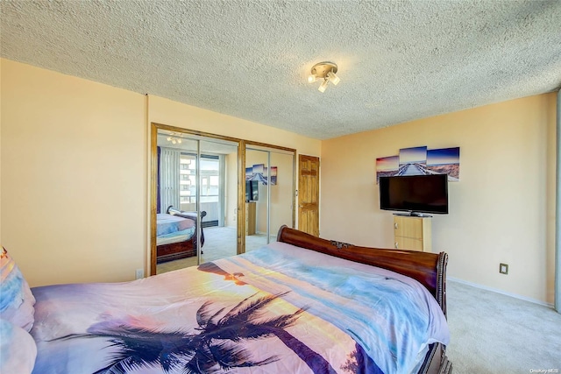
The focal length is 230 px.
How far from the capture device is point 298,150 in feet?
15.4

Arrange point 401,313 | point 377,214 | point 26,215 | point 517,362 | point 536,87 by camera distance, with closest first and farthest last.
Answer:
point 401,313
point 517,362
point 26,215
point 536,87
point 377,214

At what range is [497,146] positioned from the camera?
3010 millimetres

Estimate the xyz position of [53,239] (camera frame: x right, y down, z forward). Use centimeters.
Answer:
(-224, 52, 222)

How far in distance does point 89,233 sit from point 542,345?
440cm

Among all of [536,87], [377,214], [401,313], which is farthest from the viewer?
[377,214]

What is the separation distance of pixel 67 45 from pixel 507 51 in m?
3.58

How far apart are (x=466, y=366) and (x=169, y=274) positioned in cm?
244

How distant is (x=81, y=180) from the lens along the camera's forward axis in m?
2.36

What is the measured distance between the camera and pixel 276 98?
2842mm

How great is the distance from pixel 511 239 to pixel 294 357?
139 inches

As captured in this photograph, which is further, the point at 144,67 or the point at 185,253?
the point at 185,253

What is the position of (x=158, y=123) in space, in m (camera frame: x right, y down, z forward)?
(-1.53, -0.79, 2.82)

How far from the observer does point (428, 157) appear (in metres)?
3.57

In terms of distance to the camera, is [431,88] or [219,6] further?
[431,88]

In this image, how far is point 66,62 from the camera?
2.07 metres

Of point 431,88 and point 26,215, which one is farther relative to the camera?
point 431,88

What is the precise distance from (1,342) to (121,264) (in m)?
2.21

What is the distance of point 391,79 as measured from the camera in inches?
91.2

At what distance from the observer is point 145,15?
4.87 feet

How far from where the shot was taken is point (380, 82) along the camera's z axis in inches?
94.3

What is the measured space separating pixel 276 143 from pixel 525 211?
3.64m

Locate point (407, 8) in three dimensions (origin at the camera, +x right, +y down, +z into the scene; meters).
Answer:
(0.80, -1.12, 1.42)
